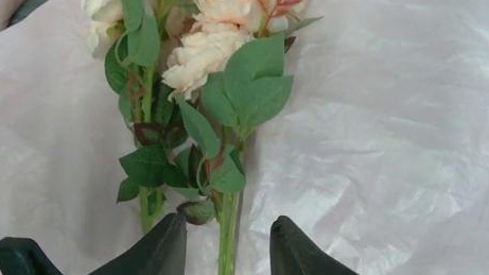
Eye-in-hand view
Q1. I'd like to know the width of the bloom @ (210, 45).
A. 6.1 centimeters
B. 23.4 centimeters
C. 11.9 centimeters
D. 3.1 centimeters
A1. D

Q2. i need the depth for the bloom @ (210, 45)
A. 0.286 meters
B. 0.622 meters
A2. A

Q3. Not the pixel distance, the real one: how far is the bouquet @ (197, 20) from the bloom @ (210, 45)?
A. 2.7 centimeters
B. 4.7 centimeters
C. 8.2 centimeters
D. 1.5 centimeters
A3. A

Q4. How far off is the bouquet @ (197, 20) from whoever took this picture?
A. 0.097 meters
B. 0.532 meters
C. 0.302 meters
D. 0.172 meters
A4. C

